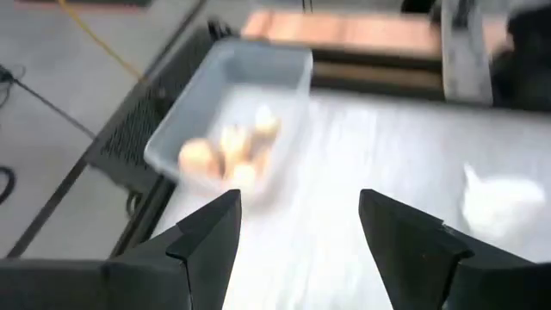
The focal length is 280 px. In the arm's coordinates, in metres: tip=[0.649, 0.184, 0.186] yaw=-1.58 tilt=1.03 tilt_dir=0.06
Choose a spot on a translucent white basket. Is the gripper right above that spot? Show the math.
Translucent white basket: pixel (237, 112)
Spot straight below the gripper: (315, 299)
Error right in the picture ≈ -0.083 m
Error up in the picture ≈ 0.223 m
Picture right, in the arm's axes = (cos(yaw), sin(yaw)) = (cos(-1.58), sin(-1.58)) = (-0.009, -1.000)
Picture up, in the arm's axes = (-sin(yaw), cos(yaw)) = (1.000, -0.009)
Move = error right × picture right + error up × picture up = -0.083 × (-0.009, -1.000) + 0.223 × (1.000, -0.009) = (0.224, 0.081) m
New position = tip + move = (0.649, 0.184) + (0.224, 0.081) = (0.873, 0.265) m
Distance to move = √(0.224² + 0.081²) = 0.238 m
Lined up (within 0.02 m)? 0.238 ≥ 0.02, so no
